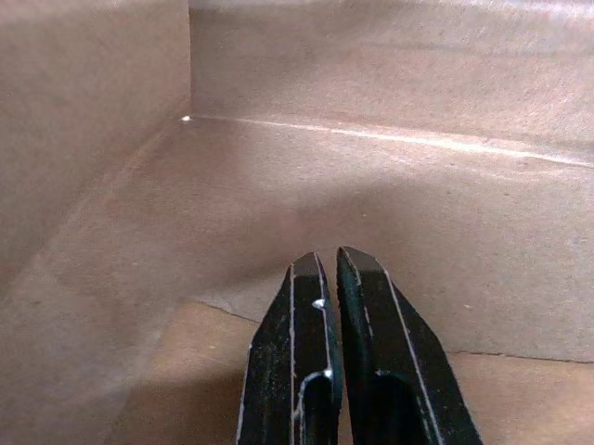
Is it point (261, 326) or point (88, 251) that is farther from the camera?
point (88, 251)

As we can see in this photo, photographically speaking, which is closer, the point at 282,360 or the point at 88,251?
the point at 282,360

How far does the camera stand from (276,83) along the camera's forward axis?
0.174m

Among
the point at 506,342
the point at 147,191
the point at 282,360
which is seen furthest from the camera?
the point at 147,191

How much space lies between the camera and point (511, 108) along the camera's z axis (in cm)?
16.1

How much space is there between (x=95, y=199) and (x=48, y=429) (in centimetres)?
7.5

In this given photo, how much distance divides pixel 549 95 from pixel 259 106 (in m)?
0.129

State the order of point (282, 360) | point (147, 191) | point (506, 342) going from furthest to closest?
1. point (147, 191)
2. point (506, 342)
3. point (282, 360)

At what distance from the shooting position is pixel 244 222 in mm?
127

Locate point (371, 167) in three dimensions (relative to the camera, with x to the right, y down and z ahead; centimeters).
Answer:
(3.3, -2.3, 15.3)

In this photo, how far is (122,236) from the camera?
0.387 ft

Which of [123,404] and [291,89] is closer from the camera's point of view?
[123,404]

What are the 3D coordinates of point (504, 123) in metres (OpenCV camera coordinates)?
(0.095, -0.044, 0.162)

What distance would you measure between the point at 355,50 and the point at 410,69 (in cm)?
2.6

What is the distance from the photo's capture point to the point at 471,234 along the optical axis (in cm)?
12.6

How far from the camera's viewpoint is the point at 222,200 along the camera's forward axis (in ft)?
0.440

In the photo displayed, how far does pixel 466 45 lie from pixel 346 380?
14.1 centimetres

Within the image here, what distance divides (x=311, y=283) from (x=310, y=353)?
0.69 inches

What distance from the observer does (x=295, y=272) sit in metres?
0.081

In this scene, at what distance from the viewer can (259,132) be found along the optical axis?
170 mm

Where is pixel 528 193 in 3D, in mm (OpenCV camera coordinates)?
(94, -11, 143)

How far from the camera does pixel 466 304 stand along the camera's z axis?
10.6cm

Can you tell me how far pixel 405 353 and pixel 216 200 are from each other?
9.0 cm
